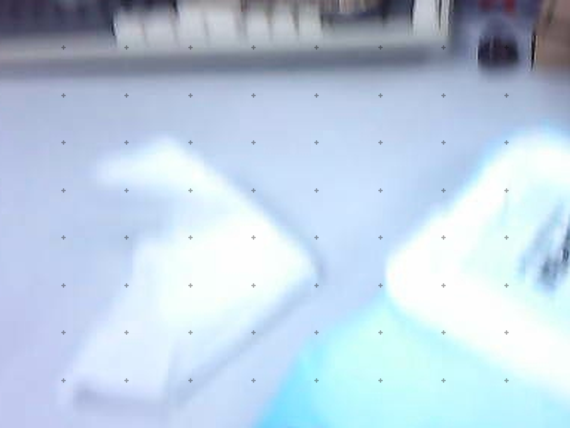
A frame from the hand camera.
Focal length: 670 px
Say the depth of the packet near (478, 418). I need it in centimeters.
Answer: Looking through the camera, the packet near (478, 418) is about 20.4 cm away.
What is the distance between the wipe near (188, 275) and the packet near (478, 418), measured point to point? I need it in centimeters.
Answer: In the real scene, the wipe near (188, 275) and the packet near (478, 418) are separated by 17.8 cm, point to point.
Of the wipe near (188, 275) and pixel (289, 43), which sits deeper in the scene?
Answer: Ranking the wipe near (188, 275) and pixel (289, 43) by depth, the farther comes out as pixel (289, 43).
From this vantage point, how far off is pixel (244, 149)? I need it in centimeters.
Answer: The distance from the camera to pixel (244, 149) comes out to 42.4 cm.
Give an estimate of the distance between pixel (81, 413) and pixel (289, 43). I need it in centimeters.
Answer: Pixel (289, 43) lies at a distance from pixel (81, 413) of about 28.6 cm.
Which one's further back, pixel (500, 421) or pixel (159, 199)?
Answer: Measured from the camera, the farther of pixel (500, 421) and pixel (159, 199) is pixel (159, 199).
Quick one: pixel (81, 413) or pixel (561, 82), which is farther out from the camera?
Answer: Out of pixel (561, 82) and pixel (81, 413), the one further from the camera is pixel (561, 82).
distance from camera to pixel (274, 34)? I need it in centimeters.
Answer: From the viewpoint of this photo, pixel (274, 34) is 47.8 cm away.
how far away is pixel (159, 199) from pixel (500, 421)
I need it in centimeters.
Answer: From pixel (500, 421) to pixel (159, 199) it is 24.7 cm.
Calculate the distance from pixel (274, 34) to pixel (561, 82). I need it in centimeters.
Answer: A straight line from pixel (274, 34) to pixel (561, 82) would be 20.1 cm long.
